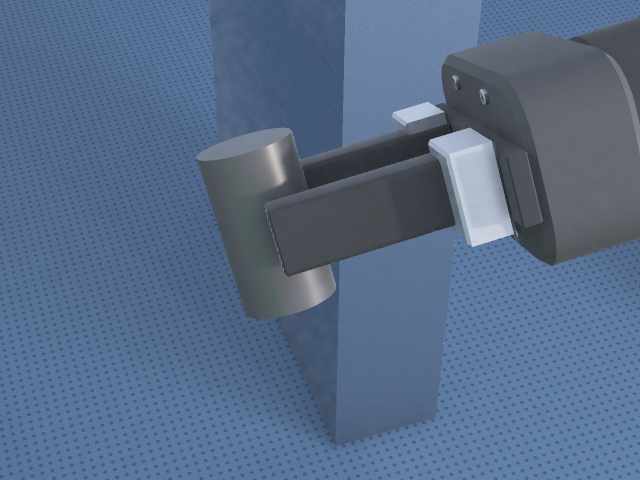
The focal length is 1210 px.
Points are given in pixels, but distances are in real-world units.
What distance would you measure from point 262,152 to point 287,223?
0.078ft

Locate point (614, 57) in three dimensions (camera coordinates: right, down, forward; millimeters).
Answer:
(87, -54, 358)

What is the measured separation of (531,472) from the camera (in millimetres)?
1863

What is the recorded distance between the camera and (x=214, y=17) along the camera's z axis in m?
2.012

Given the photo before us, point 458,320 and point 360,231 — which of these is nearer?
point 360,231

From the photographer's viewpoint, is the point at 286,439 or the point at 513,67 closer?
the point at 513,67

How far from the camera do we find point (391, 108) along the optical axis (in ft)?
4.821

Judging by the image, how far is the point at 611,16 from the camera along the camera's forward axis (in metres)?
2.799

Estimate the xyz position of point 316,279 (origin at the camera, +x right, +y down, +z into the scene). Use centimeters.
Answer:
(-0.1, 1.2, 36.7)

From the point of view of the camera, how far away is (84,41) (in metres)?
2.713

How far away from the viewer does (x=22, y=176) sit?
7.778 ft

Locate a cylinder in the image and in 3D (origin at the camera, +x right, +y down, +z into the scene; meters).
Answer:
[246, 225], at (-0.022, -0.004, 0.359)

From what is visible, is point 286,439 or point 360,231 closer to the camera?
point 360,231

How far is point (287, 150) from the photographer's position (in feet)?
1.178

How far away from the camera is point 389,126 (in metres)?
1.488

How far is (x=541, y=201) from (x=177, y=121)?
2209 millimetres

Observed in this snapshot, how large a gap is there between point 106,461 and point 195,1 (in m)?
1.320

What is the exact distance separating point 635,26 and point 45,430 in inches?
66.09
